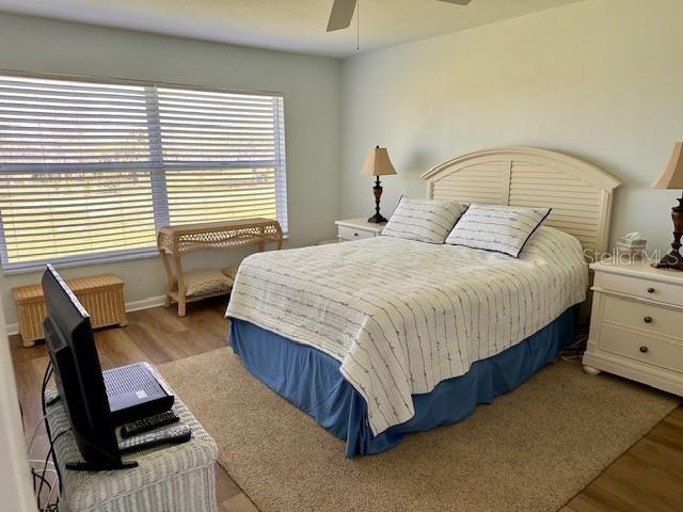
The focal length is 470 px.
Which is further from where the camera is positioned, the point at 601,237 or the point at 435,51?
the point at 435,51

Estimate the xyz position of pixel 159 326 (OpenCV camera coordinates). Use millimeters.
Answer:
(-1467, 572, 3770)

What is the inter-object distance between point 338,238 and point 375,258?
1905 mm

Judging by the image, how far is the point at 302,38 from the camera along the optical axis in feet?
13.3

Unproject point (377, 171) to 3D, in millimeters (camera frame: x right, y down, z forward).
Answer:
(330, -782, 4309)

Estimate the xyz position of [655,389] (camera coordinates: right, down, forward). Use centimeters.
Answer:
(179, 76, 266)

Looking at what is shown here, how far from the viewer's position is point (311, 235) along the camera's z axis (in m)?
5.22

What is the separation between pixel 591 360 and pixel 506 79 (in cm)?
217

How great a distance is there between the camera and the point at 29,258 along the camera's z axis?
3625 mm

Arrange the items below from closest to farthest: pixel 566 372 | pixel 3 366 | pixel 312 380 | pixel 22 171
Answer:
pixel 3 366 < pixel 312 380 < pixel 566 372 < pixel 22 171

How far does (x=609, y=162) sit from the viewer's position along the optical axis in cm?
314

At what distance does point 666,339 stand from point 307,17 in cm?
309

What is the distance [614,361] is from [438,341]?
1.30m

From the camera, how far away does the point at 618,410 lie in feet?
8.06

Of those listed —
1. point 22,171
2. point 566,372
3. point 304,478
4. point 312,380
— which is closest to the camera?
point 304,478

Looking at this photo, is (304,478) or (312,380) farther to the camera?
(312,380)

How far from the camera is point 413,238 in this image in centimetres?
362

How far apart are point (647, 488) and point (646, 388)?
94cm

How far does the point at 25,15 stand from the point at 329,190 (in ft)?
9.93

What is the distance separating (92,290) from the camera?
356 cm

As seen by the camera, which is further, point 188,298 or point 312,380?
point 188,298

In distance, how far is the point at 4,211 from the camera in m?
3.48

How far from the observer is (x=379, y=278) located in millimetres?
2523
